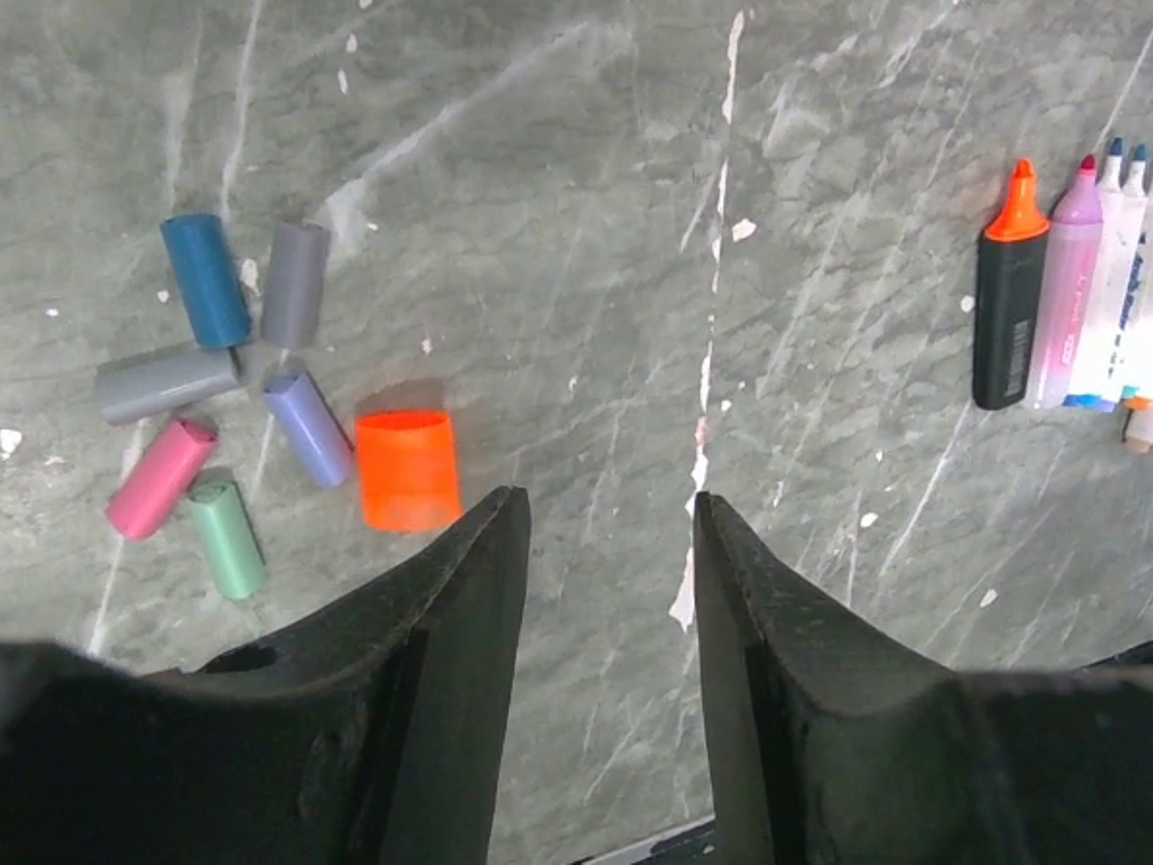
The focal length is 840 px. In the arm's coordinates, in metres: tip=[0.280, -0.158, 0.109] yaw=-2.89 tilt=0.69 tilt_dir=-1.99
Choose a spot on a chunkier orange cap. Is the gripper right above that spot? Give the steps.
Chunkier orange cap: pixel (399, 438)
Where the gripper would land: (455, 348)
Gap right in the picture ≈ -0.020 m
Gap up in the picture ≈ -0.018 m
Picture right, in the arm's axes = (cos(yaw), sin(yaw)) = (cos(-2.89), sin(-2.89)) = (-0.969, -0.249)
Picture up, in the arm's axes = (-sin(yaw), cos(yaw)) = (0.249, -0.969)
Move = gap right × picture right + gap up × picture up = -0.020 × (-0.969, -0.249) + (-0.018) × (0.249, -0.969) = (0.015, 0.022) m
New position = tip + move = (0.280, -0.158) + (0.015, 0.022) = (0.295, -0.136) m
Length of the move = √(0.015² + 0.022²) = 0.027 m
Lined up (within 0.02 m)? 0.027 ≥ 0.02, so no
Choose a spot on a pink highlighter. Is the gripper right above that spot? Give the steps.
Pink highlighter: pixel (1078, 215)
Where the gripper would land: (455, 348)
Gap right in the picture ≈ 0.241 m
Gap up in the picture ≈ 0.027 m
Picture right, in the arm's axes = (cos(yaw), sin(yaw)) = (cos(-2.89), sin(-2.89)) = (-0.969, -0.249)
Picture up, in the arm's axes = (-sin(yaw), cos(yaw)) = (0.249, -0.969)
Move = gap right × picture right + gap up × picture up = 0.241 × (-0.969, -0.249) + 0.027 × (0.249, -0.969) = (-0.227, -0.086) m
New position = tip + move = (0.280, -0.158) + (-0.227, -0.086) = (0.053, -0.244) m
Length of the move = √((-0.227)² + (-0.086)²) = 0.243 m
Lined up (within 0.02 m)? 0.243 ≥ 0.02, so no
